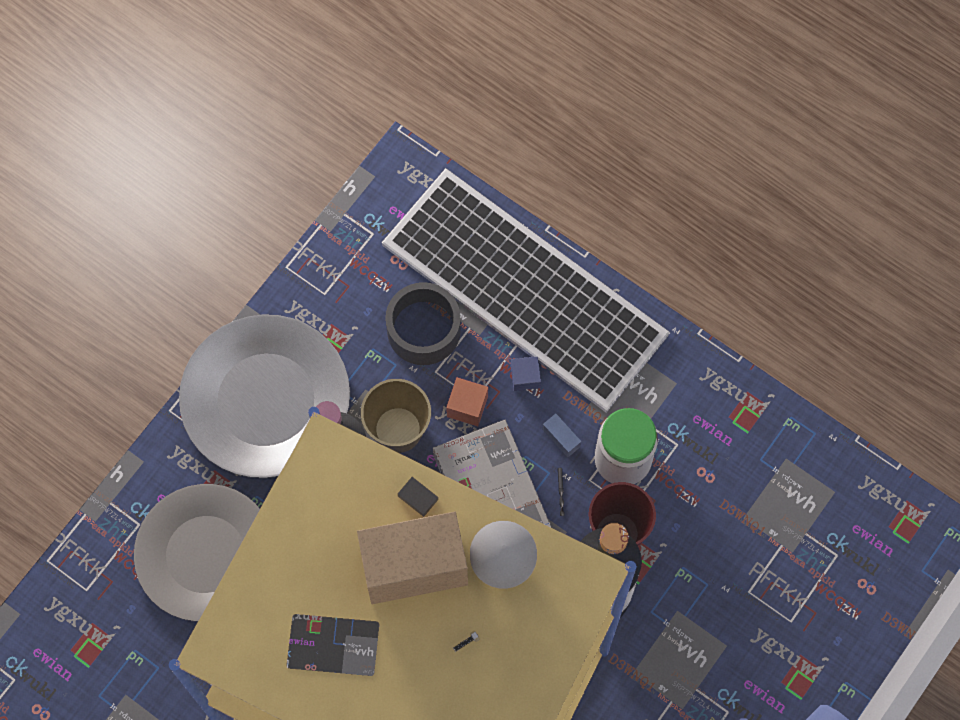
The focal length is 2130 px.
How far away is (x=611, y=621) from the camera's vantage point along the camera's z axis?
2.323m

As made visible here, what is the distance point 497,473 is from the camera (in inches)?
101.57

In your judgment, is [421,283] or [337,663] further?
[421,283]

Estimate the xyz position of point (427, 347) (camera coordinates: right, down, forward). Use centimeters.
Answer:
(-6.5, -1.5, 262.1)

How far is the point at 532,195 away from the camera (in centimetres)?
351.5

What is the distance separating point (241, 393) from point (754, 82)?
4.273 ft

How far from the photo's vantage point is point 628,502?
256.0 centimetres

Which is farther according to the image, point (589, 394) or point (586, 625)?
point (589, 394)

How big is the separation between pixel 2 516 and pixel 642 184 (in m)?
1.163

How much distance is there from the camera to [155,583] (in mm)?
2565

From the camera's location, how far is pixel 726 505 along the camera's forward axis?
2609 mm

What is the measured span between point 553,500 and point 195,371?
0.471 m

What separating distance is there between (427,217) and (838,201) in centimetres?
104.2

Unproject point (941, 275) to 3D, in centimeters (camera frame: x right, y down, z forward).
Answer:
(75.2, -13.8, 347.2)

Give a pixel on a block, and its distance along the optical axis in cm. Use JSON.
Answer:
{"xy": [417, 496], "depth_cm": 211.8}

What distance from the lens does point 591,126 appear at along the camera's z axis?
3.553 meters

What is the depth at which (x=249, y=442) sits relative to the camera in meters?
2.629

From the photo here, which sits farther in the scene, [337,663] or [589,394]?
[589,394]
